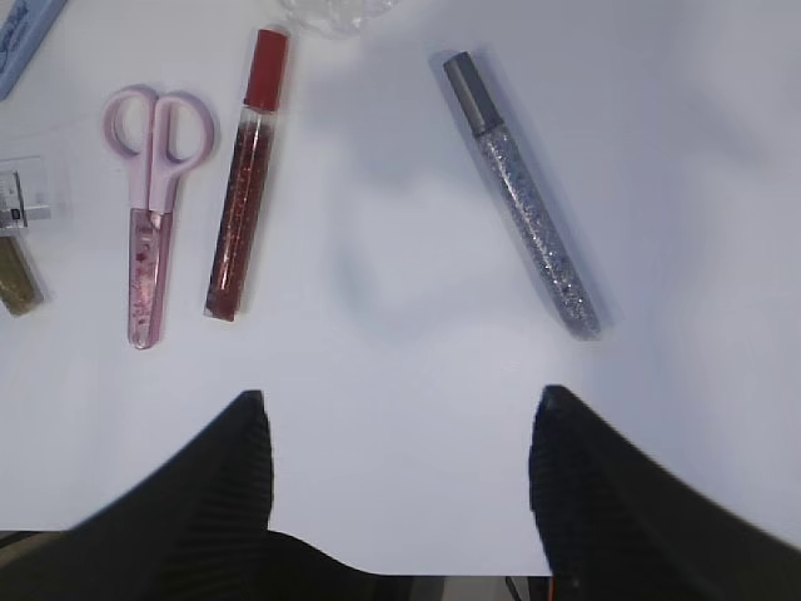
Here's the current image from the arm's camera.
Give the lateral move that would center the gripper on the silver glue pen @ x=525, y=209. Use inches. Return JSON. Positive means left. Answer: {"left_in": -2.2}
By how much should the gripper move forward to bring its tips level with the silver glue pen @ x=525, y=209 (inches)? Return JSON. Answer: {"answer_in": 5.5}
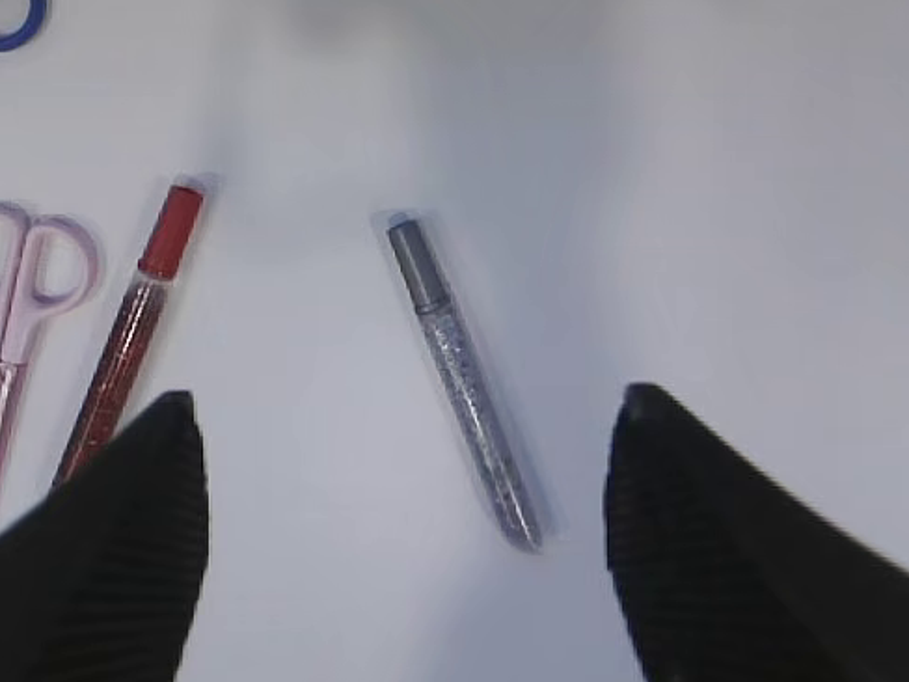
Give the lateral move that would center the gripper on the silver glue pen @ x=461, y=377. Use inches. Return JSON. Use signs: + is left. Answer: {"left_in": -1.0}
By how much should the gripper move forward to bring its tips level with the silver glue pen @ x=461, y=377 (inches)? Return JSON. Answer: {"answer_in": 6.9}
